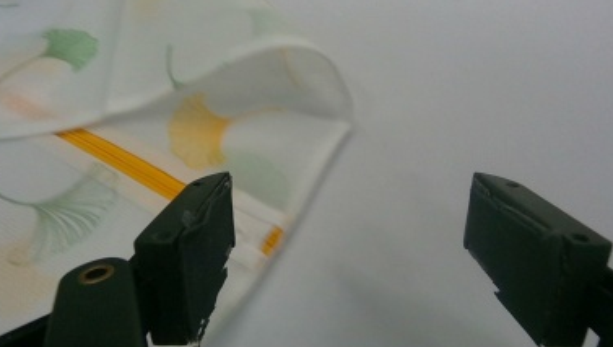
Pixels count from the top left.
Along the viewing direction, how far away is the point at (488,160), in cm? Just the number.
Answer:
17.3
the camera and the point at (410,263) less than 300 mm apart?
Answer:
yep
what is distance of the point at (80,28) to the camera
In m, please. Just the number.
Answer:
0.260
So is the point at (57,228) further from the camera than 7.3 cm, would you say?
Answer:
yep
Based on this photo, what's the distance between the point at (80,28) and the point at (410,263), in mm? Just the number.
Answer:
275
